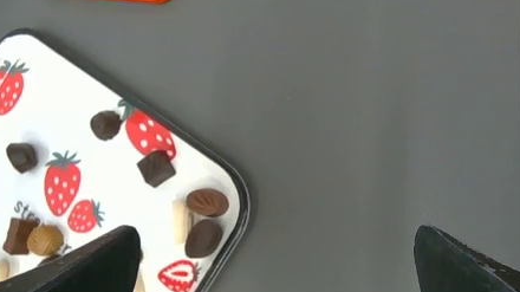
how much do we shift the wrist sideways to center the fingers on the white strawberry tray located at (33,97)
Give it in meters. left 0.263 meters
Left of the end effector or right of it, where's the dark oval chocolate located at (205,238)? left
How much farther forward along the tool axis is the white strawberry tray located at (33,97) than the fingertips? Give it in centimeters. 29.3 centimeters
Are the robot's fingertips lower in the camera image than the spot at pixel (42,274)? no
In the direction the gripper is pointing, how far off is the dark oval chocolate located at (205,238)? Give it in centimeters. 12.5 centimeters
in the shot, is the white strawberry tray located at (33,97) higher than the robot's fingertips yes
